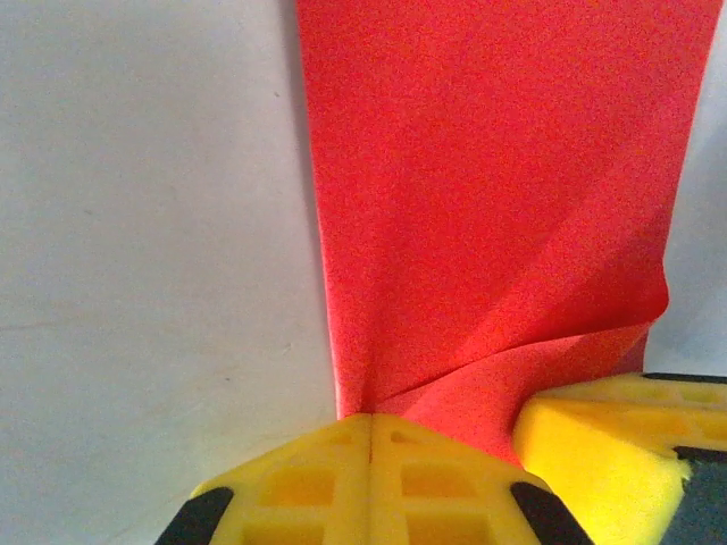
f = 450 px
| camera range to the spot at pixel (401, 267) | 8.4 centimetres |
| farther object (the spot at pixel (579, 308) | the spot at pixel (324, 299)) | the spot at pixel (579, 308) |
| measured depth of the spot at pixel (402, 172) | 7.7 centimetres |
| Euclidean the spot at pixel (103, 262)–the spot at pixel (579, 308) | 10.5 centimetres |
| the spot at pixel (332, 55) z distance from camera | 6.5 centimetres |
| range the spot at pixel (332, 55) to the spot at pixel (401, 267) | 3.8 centimetres |
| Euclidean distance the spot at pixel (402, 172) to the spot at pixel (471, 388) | 5.6 centimetres |
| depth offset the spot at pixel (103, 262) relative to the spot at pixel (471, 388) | -4.2 centimetres |
